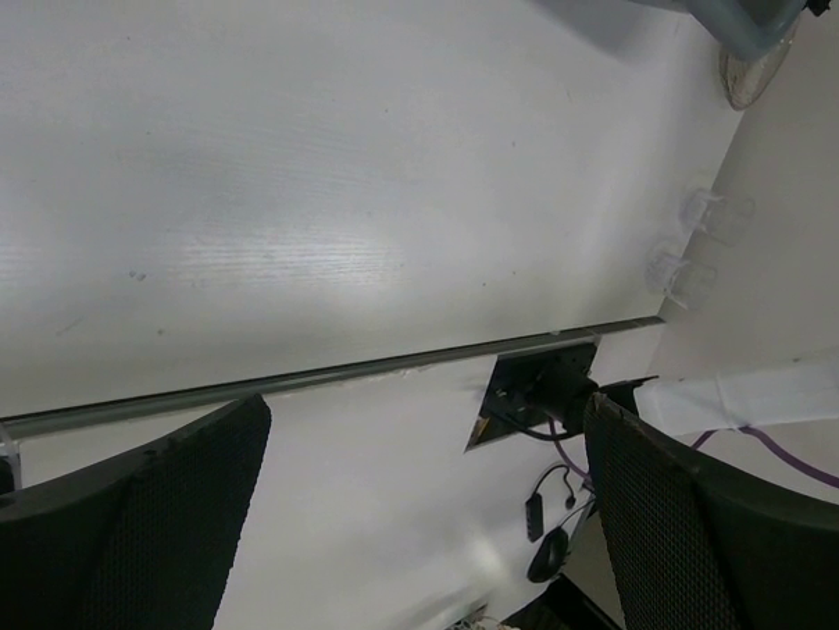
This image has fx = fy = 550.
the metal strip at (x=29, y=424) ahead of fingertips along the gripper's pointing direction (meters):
0.076
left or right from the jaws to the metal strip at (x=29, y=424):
left
